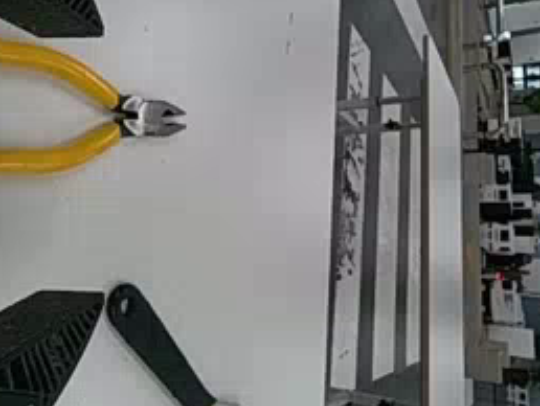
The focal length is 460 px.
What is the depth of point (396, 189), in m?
3.747
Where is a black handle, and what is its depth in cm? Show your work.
Pixel: (132, 317)
Endpoints: (145, 363), (173, 341)
Size in the image = √((173 − 145)² + (363 − 341)²) = 36 px
Physical size ≈ 2.2 cm
Distance = focal length × physical size ÷ size in the image = 460 × 2.2 ÷ 36 = 28.1 cm
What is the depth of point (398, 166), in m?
3.830
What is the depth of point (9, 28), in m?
0.225
